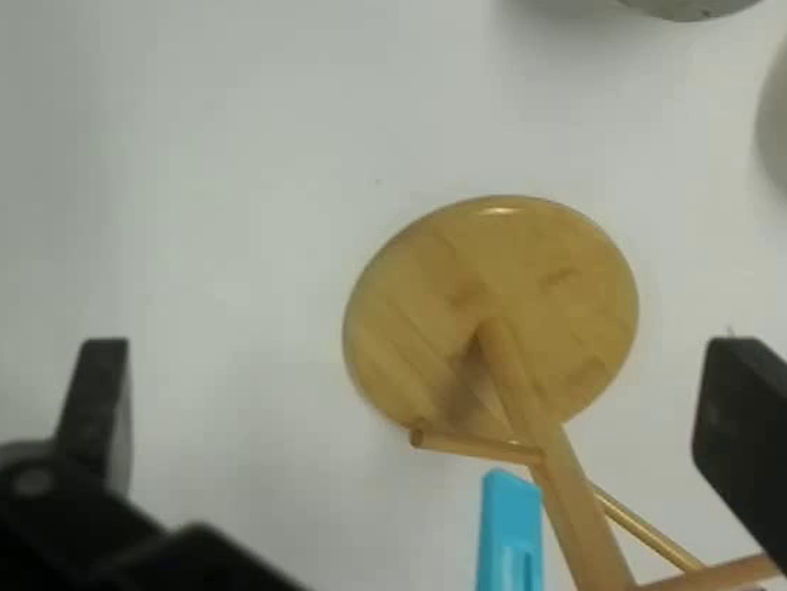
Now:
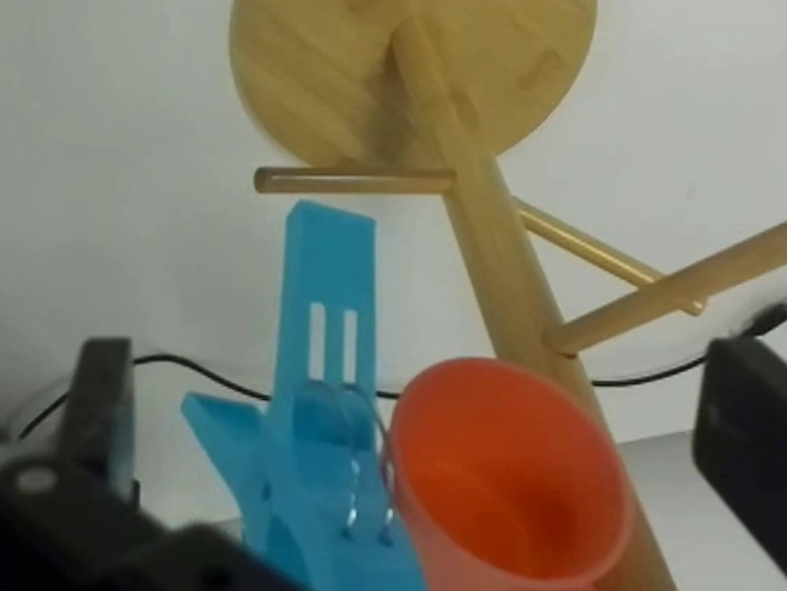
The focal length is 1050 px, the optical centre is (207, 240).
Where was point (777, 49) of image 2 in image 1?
hidden
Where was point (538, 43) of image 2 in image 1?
[589, 352]
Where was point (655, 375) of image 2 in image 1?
out of view
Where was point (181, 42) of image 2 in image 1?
[308, 304]
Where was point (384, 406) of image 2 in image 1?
out of view
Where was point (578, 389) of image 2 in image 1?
out of view
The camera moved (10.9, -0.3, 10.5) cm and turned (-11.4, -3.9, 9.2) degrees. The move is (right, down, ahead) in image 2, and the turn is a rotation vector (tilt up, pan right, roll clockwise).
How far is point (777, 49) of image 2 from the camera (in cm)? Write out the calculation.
Same point in image 1: hidden, so can't triangulate
Estimated depth ≈ 51.0 cm
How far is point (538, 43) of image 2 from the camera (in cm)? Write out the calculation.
Same point in image 1: (589, 352)
Lens distortion: small
Corrected for the turn = (589, 352) rotated by (11.4, 3.9, -9.2) degrees = (670, 73)
Parallax in x = 670 − 538 = 132 px
Pixels from centre = 670 − 207 = 463 px
Depth = (focal length × move right − pixels from centre × move ahead) ÷ parallax = (1050 × 10.9 − 463 × 10.5) ÷ 132 = (11445 − 4861.5) ÷ 132 = 6583.5 ÷ 132 = 49.9 cm
